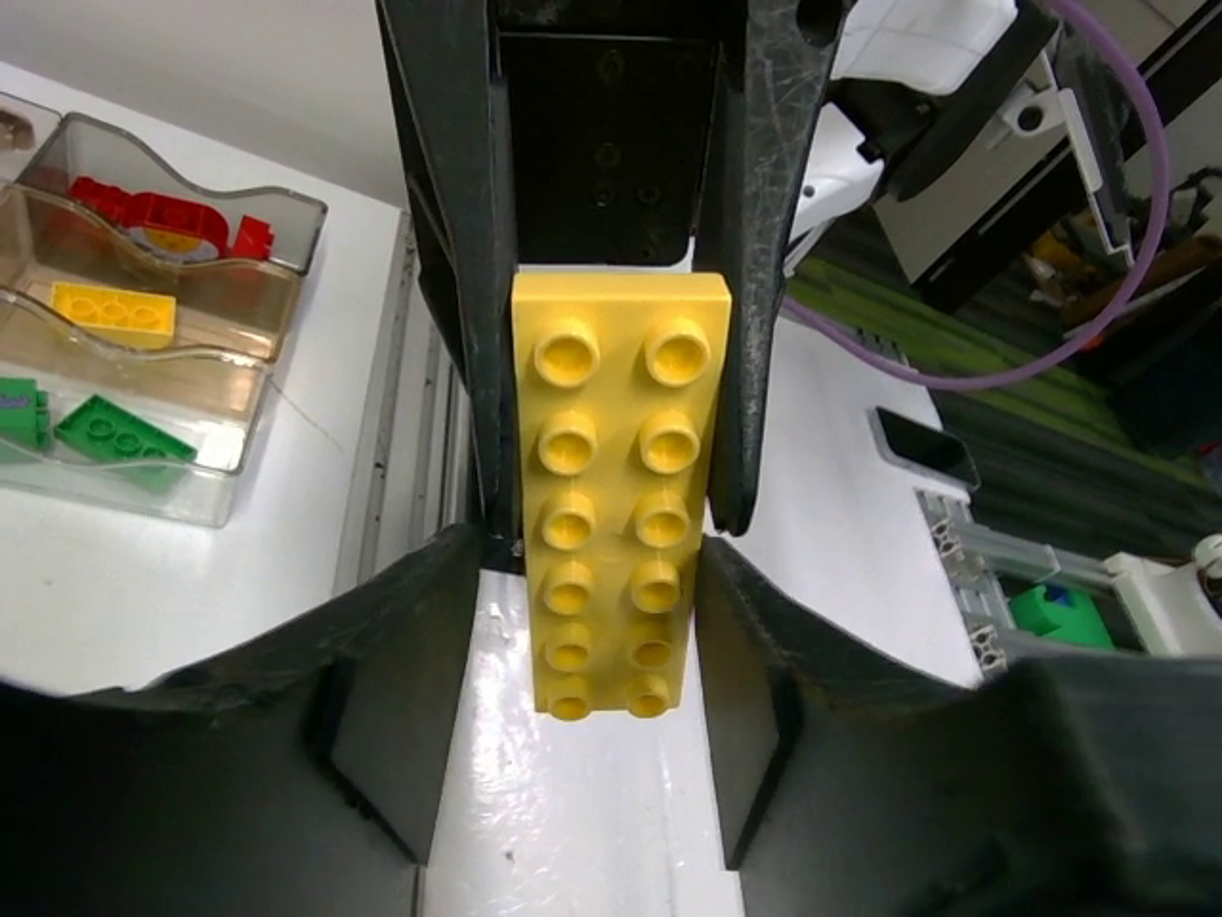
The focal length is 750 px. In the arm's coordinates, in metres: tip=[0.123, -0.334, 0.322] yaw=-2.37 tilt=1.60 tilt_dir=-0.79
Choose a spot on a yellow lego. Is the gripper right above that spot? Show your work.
Yellow lego: at (617, 352)
Spot straight below the gripper: (580, 549)
Error right in the image ≈ -0.016 m (measured parallel to the ground, though from here the point appears right of the landing spot)
Error up in the image ≈ 0.000 m
Image right, in the arm's axes = (cos(yaw), sin(yaw)) = (cos(-2.37), sin(-2.37)) = (-0.717, -0.697)
Image up, in the arm's axes = (-sin(yaw), cos(yaw)) = (0.697, -0.717)
Move = error right · image right + error up · image up = -0.016 · (-0.717, -0.697) + 0.000 · (0.697, -0.717) = (0.011, 0.011) m
New position = tip + move = (0.123, -0.334) + (0.011, 0.011) = (0.134, -0.323) m
Length of the move = √(0.011² + 0.011²) = 0.016 m
Lined up (within 0.02 m)? 0.016 < 0.02, so yes
